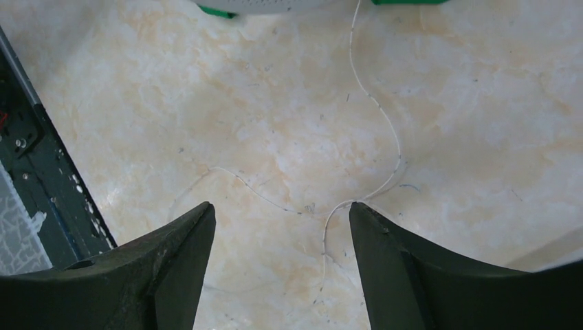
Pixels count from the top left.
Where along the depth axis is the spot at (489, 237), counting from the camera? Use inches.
10.3 in

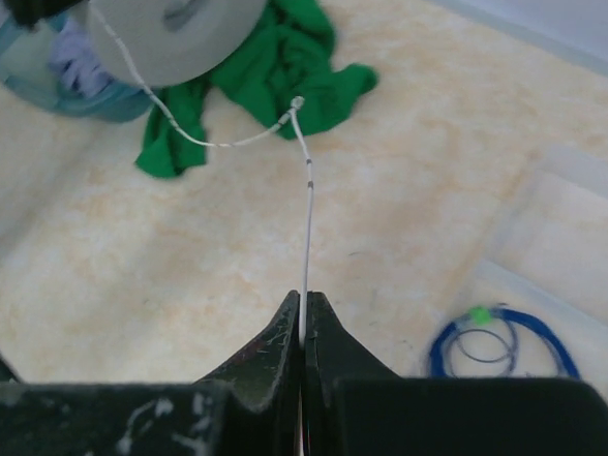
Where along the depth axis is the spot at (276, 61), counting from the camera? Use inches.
22.5 in

